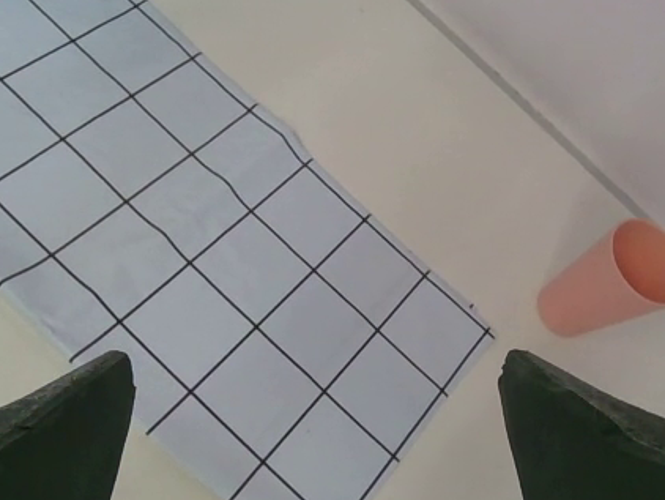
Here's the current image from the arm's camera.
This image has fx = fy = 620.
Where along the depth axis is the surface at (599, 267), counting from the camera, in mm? 560 mm
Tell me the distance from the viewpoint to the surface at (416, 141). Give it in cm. 70.2 cm
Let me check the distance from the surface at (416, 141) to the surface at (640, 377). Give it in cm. 35.5 cm
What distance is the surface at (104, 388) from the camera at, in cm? 12.6 cm
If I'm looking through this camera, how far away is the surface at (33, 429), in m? 0.095 m
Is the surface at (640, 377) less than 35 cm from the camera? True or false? false
